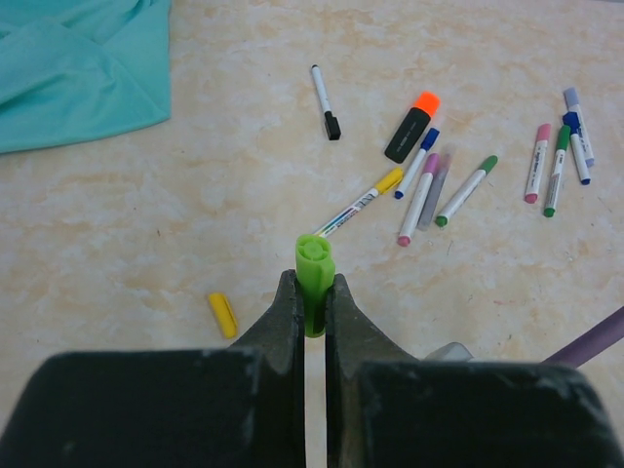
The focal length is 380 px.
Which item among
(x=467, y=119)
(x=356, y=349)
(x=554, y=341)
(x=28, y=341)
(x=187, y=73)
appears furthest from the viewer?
(x=467, y=119)

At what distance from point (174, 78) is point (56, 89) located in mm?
116

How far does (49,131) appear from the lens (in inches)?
14.27

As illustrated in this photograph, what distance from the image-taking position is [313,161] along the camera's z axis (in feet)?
1.366

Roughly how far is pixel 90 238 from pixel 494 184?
0.434 m

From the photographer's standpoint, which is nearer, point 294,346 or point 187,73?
point 294,346

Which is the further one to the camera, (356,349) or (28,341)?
(28,341)

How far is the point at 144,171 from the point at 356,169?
0.220m

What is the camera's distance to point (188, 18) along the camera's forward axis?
463 mm

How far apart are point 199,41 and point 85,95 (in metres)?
0.150

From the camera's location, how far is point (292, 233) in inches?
15.02

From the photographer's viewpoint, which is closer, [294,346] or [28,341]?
[294,346]

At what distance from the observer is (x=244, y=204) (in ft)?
1.261

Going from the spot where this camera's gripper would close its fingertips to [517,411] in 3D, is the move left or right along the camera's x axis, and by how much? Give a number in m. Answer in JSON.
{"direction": "right", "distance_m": 0.016}

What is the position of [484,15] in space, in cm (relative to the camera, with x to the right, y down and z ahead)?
(24.9, -32.7, 56.1)

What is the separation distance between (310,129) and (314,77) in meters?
0.074

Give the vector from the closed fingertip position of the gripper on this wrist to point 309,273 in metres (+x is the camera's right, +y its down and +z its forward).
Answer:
(-0.003, -0.007, -0.027)

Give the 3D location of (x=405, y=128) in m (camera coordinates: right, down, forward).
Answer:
(0.102, -0.123, 0.439)

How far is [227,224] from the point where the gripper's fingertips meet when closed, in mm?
243

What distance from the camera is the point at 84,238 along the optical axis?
0.345 m

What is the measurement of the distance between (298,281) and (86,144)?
35.4 centimetres

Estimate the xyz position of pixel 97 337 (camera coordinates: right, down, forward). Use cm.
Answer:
(-18.4, 8.7, 31.7)

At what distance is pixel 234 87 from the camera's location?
1.429 feet

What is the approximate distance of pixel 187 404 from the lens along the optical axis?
0.032 m

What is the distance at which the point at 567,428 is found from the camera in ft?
0.100

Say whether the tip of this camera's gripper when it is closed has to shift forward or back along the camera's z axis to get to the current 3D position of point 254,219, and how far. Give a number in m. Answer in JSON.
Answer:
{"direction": "forward", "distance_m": 0.231}

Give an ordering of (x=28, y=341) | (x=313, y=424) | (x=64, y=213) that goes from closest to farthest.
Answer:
(x=313, y=424) → (x=28, y=341) → (x=64, y=213)
